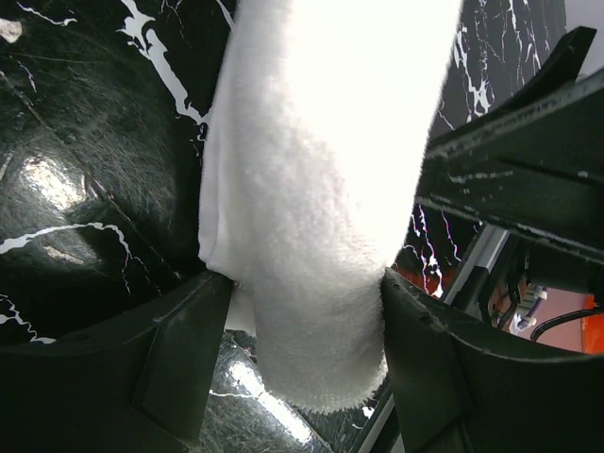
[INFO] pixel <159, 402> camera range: 0.08 meters
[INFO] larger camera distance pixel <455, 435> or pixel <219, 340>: pixel <219, 340>
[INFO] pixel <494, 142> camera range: 0.12 meters
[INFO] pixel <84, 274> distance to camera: 0.12 meters
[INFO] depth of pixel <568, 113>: 0.12 meters
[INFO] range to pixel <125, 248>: 0.13 meters
